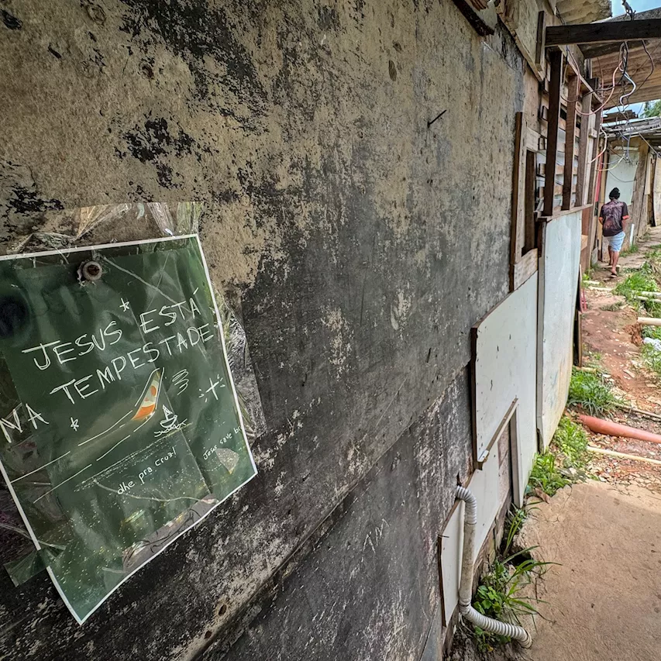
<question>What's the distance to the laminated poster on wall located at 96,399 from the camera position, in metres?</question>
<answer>0.859</answer>
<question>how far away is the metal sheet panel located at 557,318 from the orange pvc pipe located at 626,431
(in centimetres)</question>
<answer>98.4</answer>
